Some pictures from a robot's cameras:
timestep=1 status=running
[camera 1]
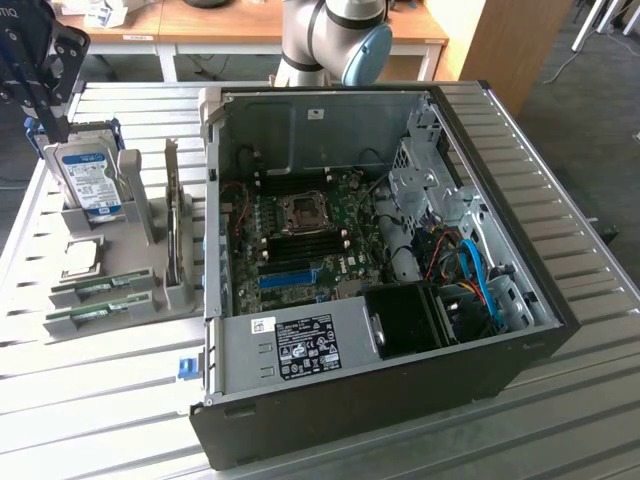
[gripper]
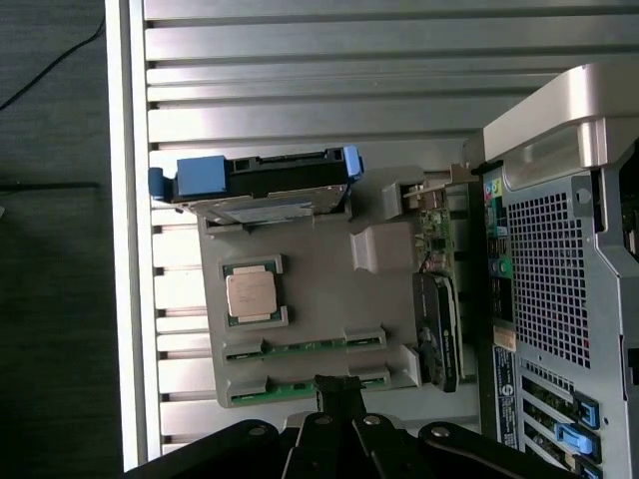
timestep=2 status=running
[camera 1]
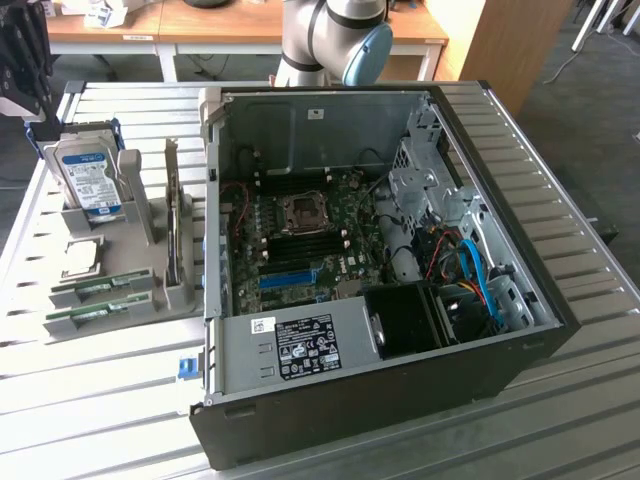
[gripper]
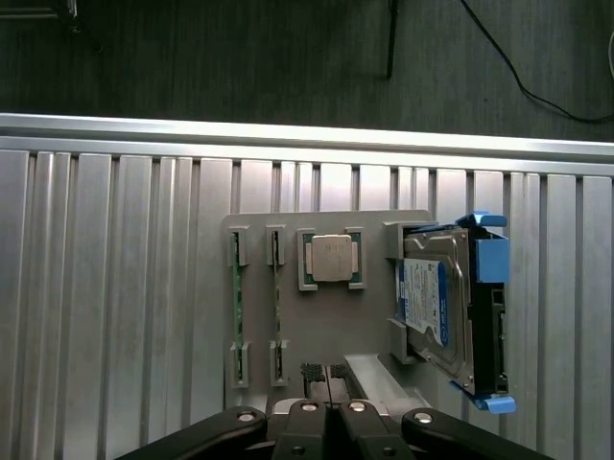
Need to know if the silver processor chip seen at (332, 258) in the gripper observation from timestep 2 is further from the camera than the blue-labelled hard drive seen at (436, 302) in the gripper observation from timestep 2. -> yes
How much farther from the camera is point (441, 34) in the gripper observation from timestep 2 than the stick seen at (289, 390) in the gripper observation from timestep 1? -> 941 millimeters
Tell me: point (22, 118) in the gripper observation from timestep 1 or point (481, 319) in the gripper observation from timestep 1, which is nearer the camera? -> point (481, 319) in the gripper observation from timestep 1
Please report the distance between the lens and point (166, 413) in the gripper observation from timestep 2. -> 362 millimeters
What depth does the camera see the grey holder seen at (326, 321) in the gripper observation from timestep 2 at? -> 368 millimeters
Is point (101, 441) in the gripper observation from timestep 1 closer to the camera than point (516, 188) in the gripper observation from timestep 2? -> no
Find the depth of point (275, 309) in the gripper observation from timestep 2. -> 359 millimeters
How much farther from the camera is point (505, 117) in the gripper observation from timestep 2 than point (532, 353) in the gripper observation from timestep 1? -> 987 millimeters
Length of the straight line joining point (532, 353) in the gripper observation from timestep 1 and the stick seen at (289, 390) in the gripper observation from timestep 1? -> 202 millimeters
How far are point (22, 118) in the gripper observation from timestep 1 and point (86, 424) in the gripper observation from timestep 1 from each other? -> 974 millimeters
